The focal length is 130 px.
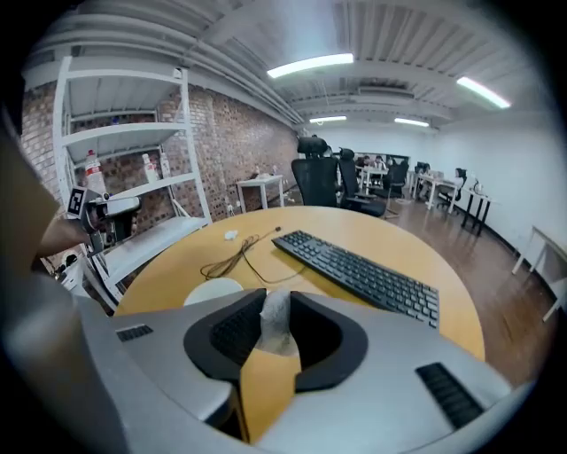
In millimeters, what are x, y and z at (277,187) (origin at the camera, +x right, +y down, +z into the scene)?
(-107, -1122, 3829)

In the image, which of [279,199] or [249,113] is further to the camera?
[279,199]

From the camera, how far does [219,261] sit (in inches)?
14.85

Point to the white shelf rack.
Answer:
(124, 191)

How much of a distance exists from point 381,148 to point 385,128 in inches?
27.68

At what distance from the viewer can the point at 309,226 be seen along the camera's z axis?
526 millimetres

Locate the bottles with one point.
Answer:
[93,168]

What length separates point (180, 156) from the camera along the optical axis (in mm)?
1330

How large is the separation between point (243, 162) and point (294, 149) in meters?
2.98

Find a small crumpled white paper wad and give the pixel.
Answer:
[275,321]

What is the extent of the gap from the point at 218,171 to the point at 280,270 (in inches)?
83.57

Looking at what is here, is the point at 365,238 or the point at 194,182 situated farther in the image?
the point at 194,182

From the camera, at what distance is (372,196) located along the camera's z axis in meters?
1.26

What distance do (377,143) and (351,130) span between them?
99.3 centimetres

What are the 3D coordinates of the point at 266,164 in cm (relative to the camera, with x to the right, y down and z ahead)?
(-36.7, -149.0, 307.3)

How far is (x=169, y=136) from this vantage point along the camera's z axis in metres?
0.83

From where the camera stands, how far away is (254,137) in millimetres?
2525

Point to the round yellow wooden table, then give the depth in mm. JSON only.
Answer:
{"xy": [399, 235], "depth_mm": 394}

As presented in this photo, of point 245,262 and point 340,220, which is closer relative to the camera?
point 245,262

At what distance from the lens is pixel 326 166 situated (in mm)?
1242

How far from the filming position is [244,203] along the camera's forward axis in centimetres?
254.0
